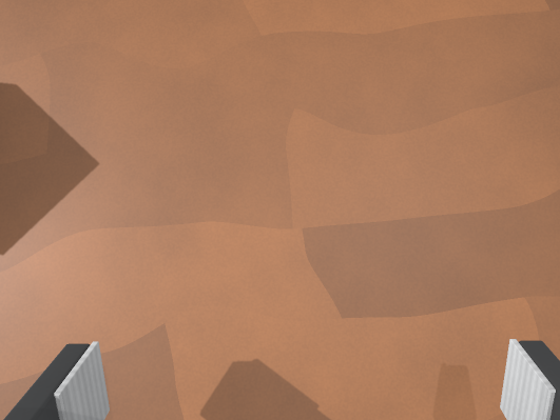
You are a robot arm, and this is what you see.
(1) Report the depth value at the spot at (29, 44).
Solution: 16.8 cm
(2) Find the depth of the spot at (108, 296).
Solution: 14.9 cm
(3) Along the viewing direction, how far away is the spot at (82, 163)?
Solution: 15.9 cm
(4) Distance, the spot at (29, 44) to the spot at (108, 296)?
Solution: 9.0 cm
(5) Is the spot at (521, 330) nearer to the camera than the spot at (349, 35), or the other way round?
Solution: The spot at (521, 330)
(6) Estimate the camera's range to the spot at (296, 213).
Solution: 15.3 cm
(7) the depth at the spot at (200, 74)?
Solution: 16.4 cm
